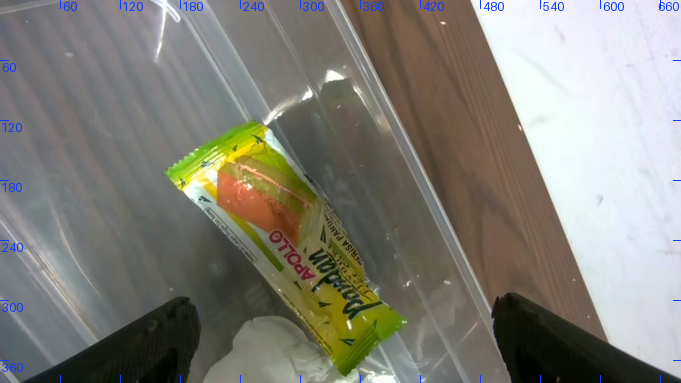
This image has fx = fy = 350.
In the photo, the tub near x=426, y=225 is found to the right of the gripper.
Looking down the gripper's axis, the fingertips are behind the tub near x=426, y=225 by 15.6 centimetres.
